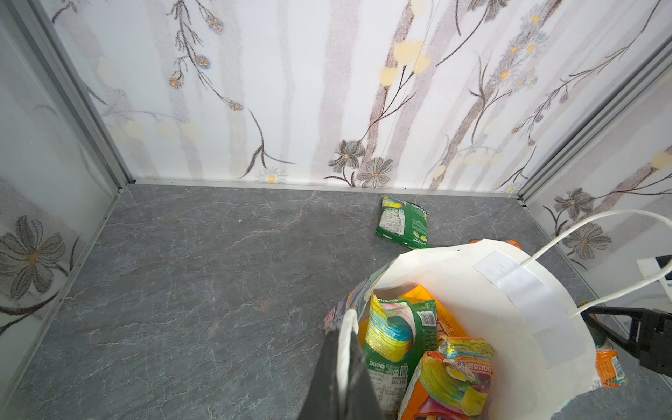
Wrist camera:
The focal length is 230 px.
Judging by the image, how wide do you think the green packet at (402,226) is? Maybe 4.7 inches.
